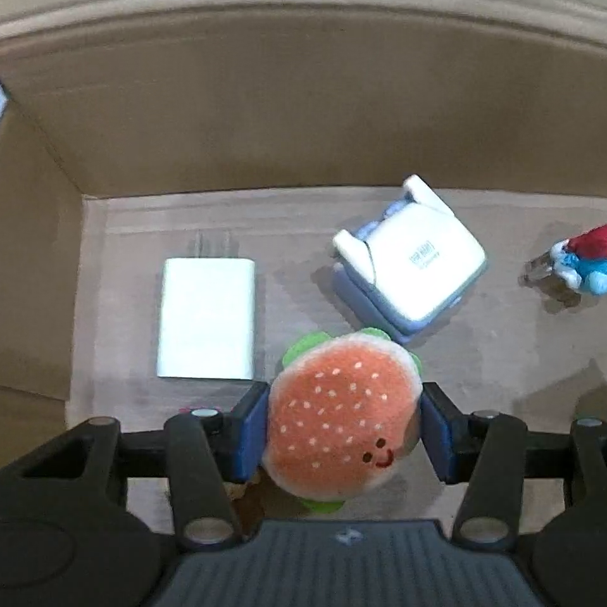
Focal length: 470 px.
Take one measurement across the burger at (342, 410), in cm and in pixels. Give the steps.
True span ≈ 5.4 cm
Endpoints: (335, 502), (349, 333)
Span in pixels = √((349 − 335)² + (502 − 333)²) = 170 px
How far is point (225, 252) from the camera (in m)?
0.20
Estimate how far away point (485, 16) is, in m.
0.12
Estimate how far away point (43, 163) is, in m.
0.16
